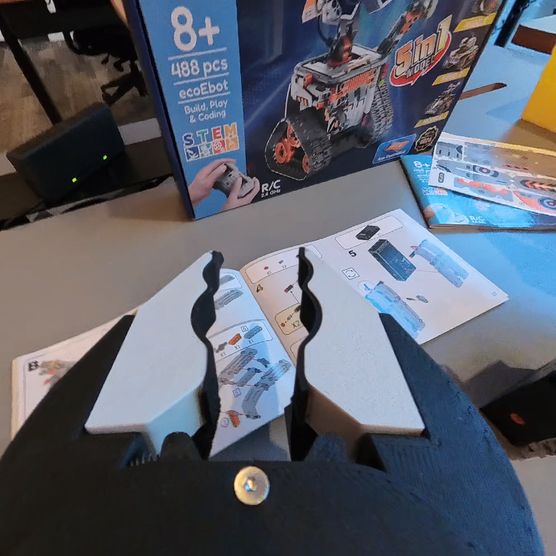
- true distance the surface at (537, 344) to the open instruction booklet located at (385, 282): 4 in
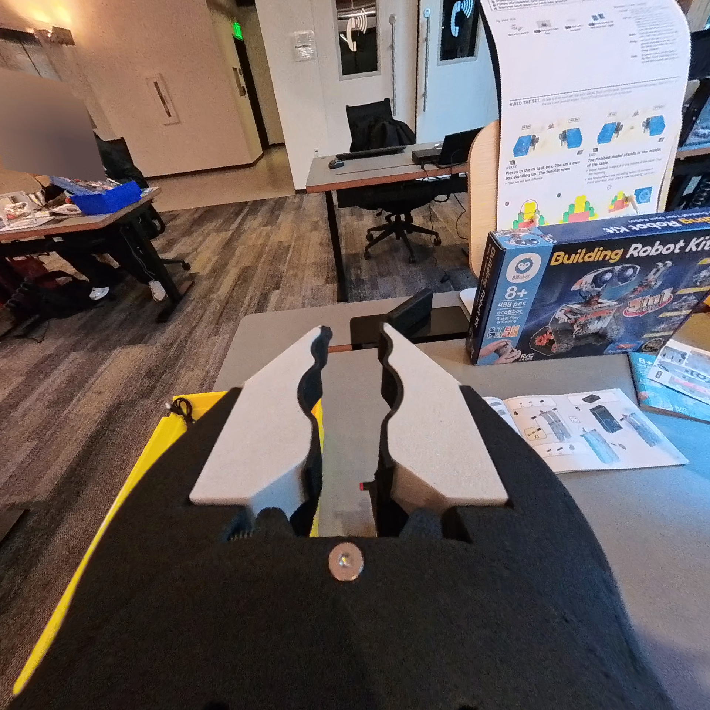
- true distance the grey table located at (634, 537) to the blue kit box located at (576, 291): 12 in
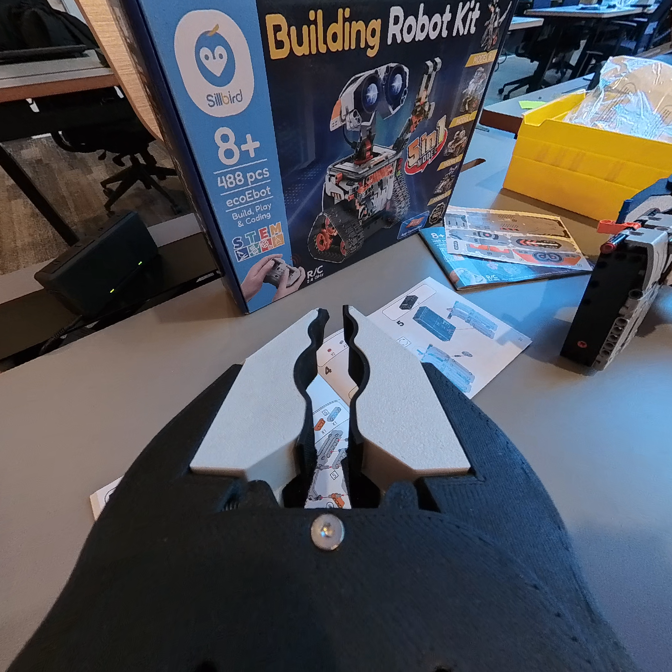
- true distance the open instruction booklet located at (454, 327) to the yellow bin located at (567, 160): 13 in
